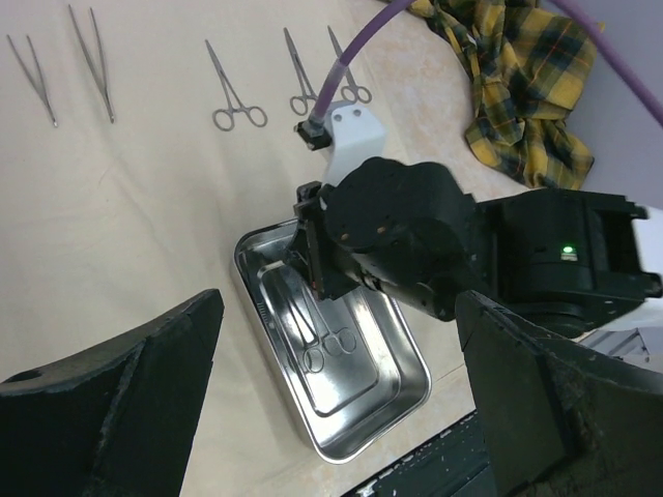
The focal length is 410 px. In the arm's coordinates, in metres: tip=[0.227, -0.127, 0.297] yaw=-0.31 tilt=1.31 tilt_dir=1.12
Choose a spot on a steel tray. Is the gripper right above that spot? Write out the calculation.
Steel tray: at (344, 356)
Going straight down, the gripper lands at: (205, 375)
Offset right in the image ≈ 0.150 m
Offset up in the image ≈ 0.028 m
Image right, in the arm's axes = (cos(yaw), sin(yaw)) = (cos(-0.31), sin(-0.31)) = (0.952, -0.305)
Image up, in the arm's axes = (-sin(yaw), cos(yaw)) = (0.305, 0.952)
Move = offset right * image right + offset up * image up = 0.150 * (0.952, -0.305) + 0.028 * (0.305, 0.952) = (0.151, -0.019) m
Target = tip + move = (0.227, -0.127) + (0.151, -0.019) = (0.378, -0.146) m
Distance to move = sqrt(0.151^2 + (-0.019)^2) = 0.152 m
Lined up (within 0.02 m)? 0.152 >= 0.02, so no
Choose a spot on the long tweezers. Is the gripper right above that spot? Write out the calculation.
Long tweezers: at (102, 82)
Going straight down, the gripper lands at: (205, 375)
Offset right in the image ≈ -0.146 m
Offset up in the image ≈ 0.285 m
Image right, in the arm's axes = (cos(yaw), sin(yaw)) = (cos(-0.31), sin(-0.31)) = (0.952, -0.305)
Image up, in the arm's axes = (-sin(yaw), cos(yaw)) = (0.305, 0.952)
Move = offset right * image right + offset up * image up = -0.146 * (0.952, -0.305) + 0.285 * (0.305, 0.952) = (-0.052, 0.316) m
Target = tip + move = (0.227, -0.127) + (-0.052, 0.316) = (0.175, 0.189) m
Distance to move = sqrt((-0.052)^2 + 0.316^2) = 0.320 m
Lined up (within 0.02 m)? 0.320 >= 0.02, so no
